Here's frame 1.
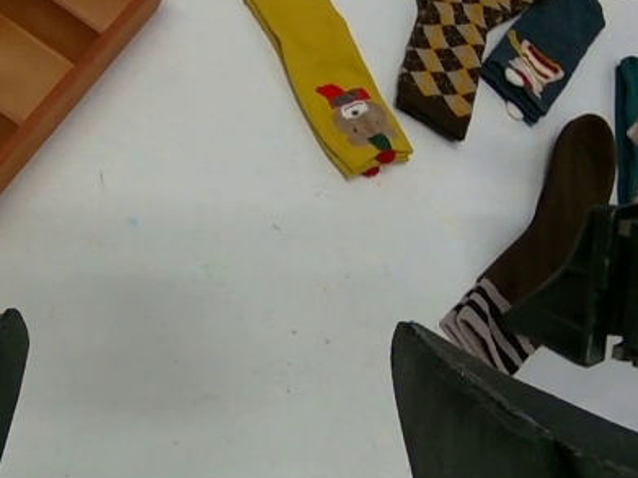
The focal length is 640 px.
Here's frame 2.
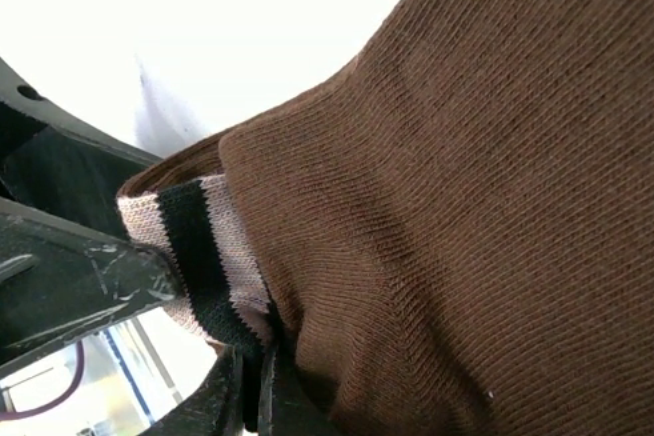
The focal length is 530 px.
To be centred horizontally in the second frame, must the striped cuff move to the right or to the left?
Right.
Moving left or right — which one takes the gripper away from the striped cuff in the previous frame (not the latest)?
Left.
